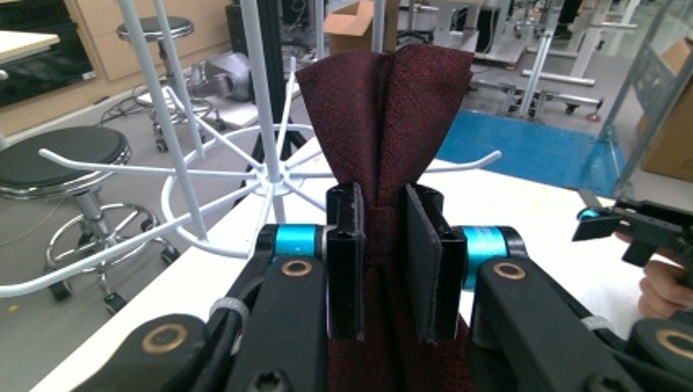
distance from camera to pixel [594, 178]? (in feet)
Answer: about 4.3 feet
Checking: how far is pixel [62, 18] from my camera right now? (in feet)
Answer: about 6.6 feet
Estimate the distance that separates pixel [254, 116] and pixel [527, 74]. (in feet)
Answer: about 7.0 feet
